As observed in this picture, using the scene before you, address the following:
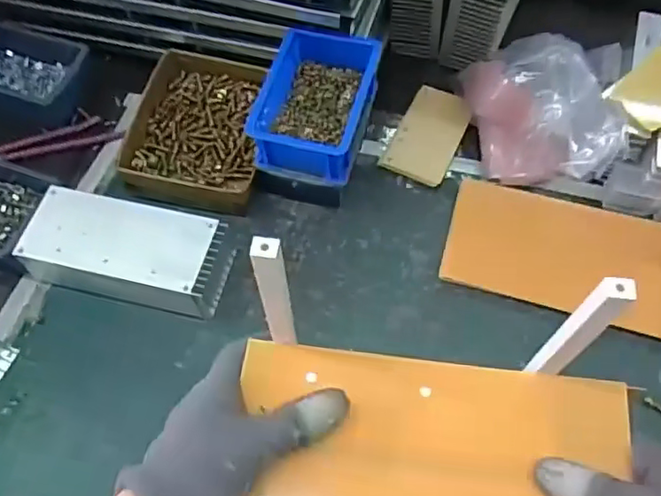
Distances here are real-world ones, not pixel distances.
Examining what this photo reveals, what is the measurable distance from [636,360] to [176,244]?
0.43 m

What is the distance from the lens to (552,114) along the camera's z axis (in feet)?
1.93

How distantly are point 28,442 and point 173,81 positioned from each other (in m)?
0.41

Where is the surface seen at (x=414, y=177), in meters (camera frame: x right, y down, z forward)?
(0.090, -0.076, 0.645)

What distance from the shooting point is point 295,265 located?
23.62 inches

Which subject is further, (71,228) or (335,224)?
(335,224)

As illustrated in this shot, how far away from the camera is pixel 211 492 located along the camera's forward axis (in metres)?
0.30

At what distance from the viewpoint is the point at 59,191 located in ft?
1.91

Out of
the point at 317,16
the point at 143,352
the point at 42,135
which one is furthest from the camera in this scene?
the point at 42,135

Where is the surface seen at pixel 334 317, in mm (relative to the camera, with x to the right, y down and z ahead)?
(4, 65, 560)

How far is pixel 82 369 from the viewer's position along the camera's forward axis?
531mm

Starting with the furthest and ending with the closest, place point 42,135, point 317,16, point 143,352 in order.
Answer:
point 42,135, point 317,16, point 143,352

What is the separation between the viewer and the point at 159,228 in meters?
0.56

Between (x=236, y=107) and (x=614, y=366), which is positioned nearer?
(x=614, y=366)

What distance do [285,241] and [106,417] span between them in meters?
0.23

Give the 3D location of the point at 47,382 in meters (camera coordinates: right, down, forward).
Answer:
(-0.250, 0.119, 0.530)

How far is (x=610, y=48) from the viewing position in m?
0.65

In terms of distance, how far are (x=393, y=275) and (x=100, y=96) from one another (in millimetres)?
450

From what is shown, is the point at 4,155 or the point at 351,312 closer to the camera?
the point at 351,312

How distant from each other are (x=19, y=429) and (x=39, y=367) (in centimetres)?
5.4

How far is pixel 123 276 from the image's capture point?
1.710ft

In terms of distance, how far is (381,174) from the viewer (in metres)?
0.65

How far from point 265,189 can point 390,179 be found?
13.5 centimetres
